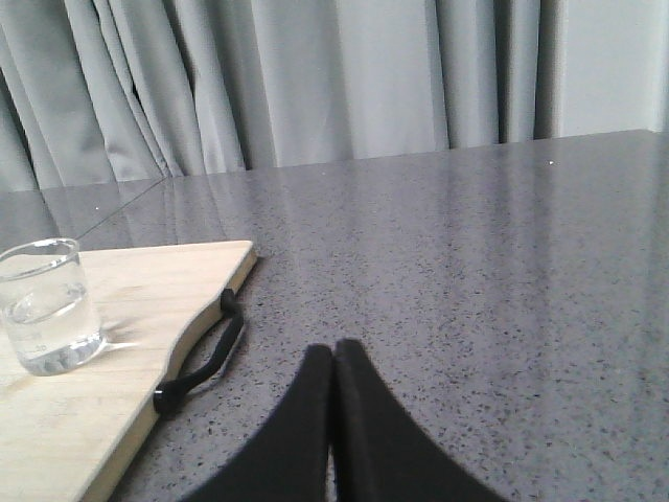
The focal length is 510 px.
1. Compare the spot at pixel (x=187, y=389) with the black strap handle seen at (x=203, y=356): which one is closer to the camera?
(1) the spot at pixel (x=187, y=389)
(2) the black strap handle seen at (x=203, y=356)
1
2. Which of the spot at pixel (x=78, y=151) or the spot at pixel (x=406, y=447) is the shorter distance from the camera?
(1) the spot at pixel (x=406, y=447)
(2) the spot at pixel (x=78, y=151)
1
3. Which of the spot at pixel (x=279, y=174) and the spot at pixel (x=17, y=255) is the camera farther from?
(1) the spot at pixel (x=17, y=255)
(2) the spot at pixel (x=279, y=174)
2
